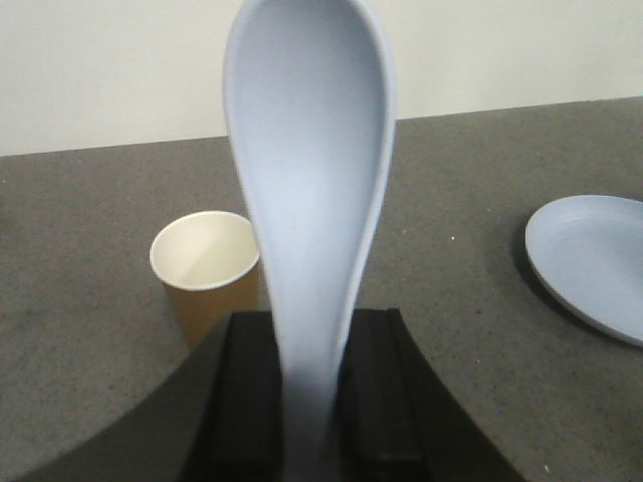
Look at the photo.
**Question:** between the surface at <442, 132> and the surface at <416, 414> which is further from camera
**Answer:** Of the surface at <442, 132> and the surface at <416, 414>, the one sitting further away is the surface at <442, 132>.

**Question:** between the surface at <64, 442> and the surface at <424, 226> which is further from camera
**Answer:** Of the surface at <64, 442> and the surface at <424, 226>, the one sitting further away is the surface at <424, 226>.

**Question:** between the surface at <430, 293> and the surface at <347, 350> which is further from camera
**Answer:** Of the surface at <430, 293> and the surface at <347, 350>, the one sitting further away is the surface at <430, 293>.

**Question:** What's the depth to the surface at <498, 63>? A rough figure will do.
**Answer:** The image puts the surface at <498, 63> at a depth of 31 inches.

**Question:** I'm wondering how far the surface at <424, 226> is from the surface at <498, 63>. A rough figure will do.
**Answer:** The segment joining the surface at <498, 63> and the surface at <424, 226> has a length of 14 inches.

**Question:** How much is the distance from the surface at <430, 293> to the surface at <64, 442>? A rough figure will do.
**Answer:** The distance of the surface at <430, 293> from the surface at <64, 442> is about 14 inches.

**Question:** Estimate, in the real 3D scene, the distance from the surface at <442, 132> to the surface at <416, 414>. A rough figure will do.
**Answer:** Measured in 3D, the distance from the surface at <442, 132> to the surface at <416, 414> is 30 inches.

